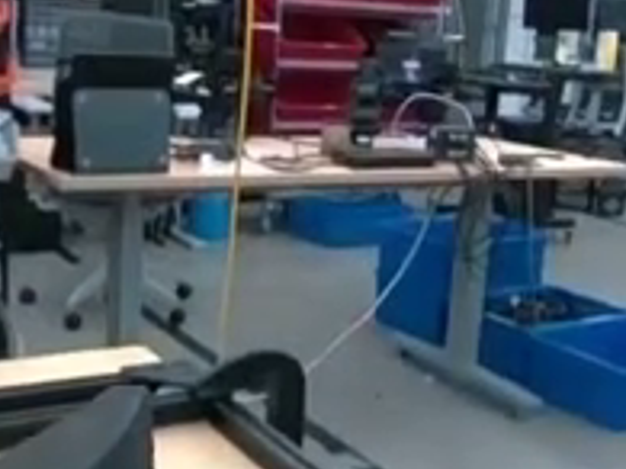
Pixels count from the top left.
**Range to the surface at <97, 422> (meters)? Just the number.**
0.09

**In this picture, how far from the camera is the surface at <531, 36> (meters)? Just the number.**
5.68

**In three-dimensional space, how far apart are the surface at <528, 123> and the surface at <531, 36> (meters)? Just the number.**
0.78

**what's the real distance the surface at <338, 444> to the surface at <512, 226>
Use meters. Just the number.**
1.18

